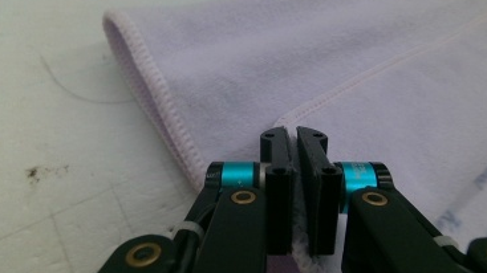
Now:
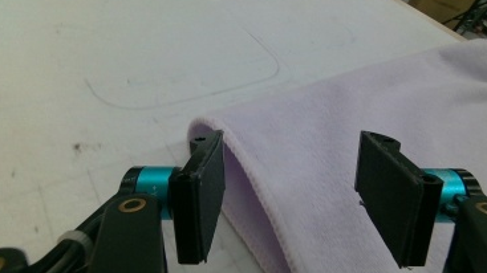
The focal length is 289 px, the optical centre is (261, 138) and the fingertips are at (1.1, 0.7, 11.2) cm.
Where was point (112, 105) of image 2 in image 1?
[81, 99]
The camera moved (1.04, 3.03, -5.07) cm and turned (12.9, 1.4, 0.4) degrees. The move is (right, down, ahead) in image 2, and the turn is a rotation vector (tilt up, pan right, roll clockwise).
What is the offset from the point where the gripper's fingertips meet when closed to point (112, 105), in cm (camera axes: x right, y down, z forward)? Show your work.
Same point in image 1: (81, 99)
Lens distortion: small
With the camera's turn undone = (81, 99) rotated by (-12.9, -1.4, -0.4) degrees = (72, 166)
Shift in y = 166 - 105 = 61 px
Pixels from centre = 166 - 138 = 28 px
Depth = (focal length * move down - pixels from centre * move ahead) / shift = (289 * 3.03 - 28 * (-5.07)) / 61 = (875.67 - (-141.96)) / 61 = 1017.63 / 61 = 16.7 cm
Right of the camera = (x - centre x) * depth / focal length = (112 - 261) * 16.7 / 289 = -8.6 cm
Down from the camera = (y - centre y) * depth / focal length = (105 - 138) * 16.7 / 289 = -1.9 cm
From the fingertips = (right, down, depth) - fingertips = (-8.6, -1.9, 16.7) - (1.1, 0.7, 11.2) = (-9.7, -2.6, 5.5) cm
Would the fingertips close on that exact spot? no
